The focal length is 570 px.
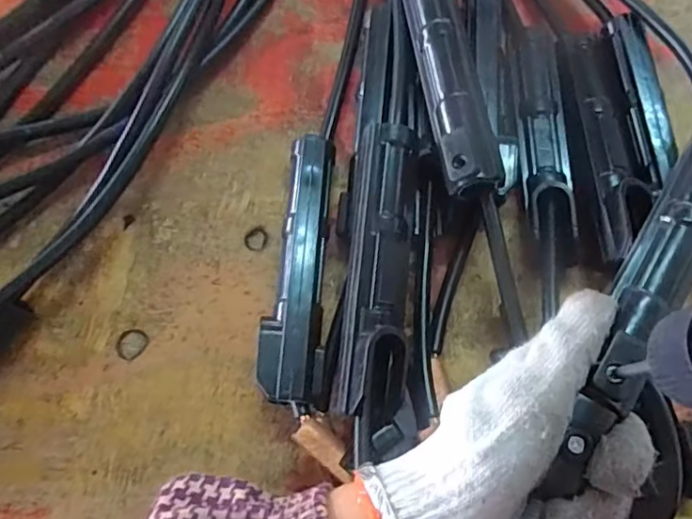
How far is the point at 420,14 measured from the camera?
340 mm

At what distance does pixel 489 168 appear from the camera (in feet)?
0.97

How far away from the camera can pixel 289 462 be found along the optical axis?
329 millimetres

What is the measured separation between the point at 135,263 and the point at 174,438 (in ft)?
0.36

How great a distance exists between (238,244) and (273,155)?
0.207 feet

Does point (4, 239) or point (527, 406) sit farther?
point (4, 239)

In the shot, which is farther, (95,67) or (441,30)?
(95,67)

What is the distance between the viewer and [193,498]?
0.862 ft

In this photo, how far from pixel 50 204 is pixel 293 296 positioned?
181mm

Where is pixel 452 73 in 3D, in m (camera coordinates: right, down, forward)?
(0.062, -0.106, 0.320)

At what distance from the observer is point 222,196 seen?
0.38 meters

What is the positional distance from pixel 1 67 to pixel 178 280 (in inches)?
7.23

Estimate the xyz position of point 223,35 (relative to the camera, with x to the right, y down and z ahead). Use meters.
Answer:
(-0.079, -0.150, 0.394)

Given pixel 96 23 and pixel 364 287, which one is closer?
pixel 364 287

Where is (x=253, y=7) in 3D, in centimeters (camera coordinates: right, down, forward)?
(-6.1, -17.3, 40.3)

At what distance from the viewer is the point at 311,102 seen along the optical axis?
0.39 metres

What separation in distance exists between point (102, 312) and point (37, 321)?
38 millimetres

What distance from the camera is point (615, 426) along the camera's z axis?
22.7cm

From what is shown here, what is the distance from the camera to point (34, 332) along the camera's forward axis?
1.193ft

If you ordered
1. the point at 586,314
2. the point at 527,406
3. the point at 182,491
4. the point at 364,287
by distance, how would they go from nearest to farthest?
the point at 527,406
the point at 586,314
the point at 182,491
the point at 364,287

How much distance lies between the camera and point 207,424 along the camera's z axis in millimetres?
338

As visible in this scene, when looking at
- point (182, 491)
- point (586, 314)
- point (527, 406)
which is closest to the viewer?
point (527, 406)

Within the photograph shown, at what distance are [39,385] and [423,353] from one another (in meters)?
0.23
